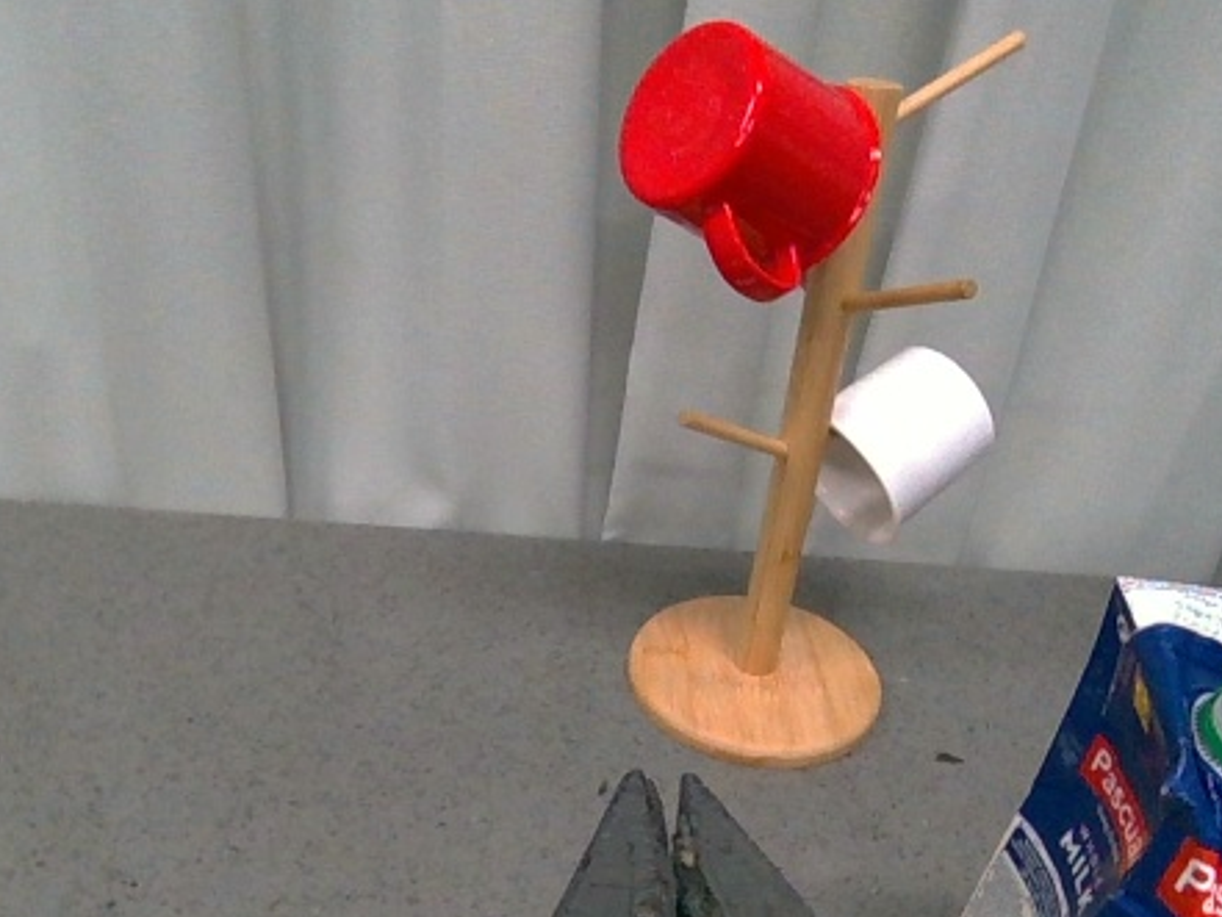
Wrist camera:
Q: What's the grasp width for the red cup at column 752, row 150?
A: Around 91 mm across.
